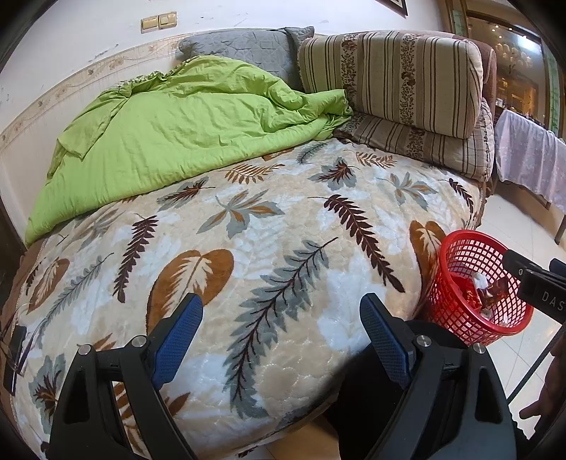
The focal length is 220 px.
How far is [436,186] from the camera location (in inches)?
16.60

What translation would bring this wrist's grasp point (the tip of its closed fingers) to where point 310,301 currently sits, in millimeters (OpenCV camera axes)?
(32, 39, 106)

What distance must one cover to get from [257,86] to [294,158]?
0.396 metres

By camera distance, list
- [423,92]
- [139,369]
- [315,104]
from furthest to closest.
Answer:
[315,104]
[423,92]
[139,369]

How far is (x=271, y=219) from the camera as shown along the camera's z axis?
374mm

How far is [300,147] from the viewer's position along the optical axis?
71.3 cm

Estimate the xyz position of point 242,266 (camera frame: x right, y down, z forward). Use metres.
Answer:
(-0.052, 0.042, 0.284)

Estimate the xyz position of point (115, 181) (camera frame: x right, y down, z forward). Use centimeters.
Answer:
(-47.7, -15.4, 47.4)

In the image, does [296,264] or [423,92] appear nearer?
[296,264]

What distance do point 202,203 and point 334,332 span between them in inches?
14.28

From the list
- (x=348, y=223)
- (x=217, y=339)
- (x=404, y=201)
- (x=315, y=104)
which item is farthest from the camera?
(x=315, y=104)

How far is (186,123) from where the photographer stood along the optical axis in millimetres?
597

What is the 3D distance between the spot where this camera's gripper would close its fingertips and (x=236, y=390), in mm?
128

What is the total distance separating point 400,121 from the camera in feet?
1.971

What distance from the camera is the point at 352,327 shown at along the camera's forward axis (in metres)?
0.215

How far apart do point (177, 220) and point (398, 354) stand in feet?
1.401

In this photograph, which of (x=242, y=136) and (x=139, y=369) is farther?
(x=242, y=136)

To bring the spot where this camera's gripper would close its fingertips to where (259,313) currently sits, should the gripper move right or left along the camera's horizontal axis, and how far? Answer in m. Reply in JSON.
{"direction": "left", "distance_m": 0.024}

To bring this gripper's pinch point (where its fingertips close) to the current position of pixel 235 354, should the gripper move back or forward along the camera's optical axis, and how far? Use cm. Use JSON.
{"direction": "forward", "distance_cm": 6.1}

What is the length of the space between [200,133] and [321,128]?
0.433 m

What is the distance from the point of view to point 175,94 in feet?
2.159

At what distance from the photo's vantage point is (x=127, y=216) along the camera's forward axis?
0.392m

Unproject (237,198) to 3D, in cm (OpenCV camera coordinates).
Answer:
(-9.3, -7.7, 44.4)

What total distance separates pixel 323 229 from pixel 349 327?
0.530 ft

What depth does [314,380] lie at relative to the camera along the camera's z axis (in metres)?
0.184

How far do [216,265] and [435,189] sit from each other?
49.7 centimetres

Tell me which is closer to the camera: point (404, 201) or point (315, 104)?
point (404, 201)
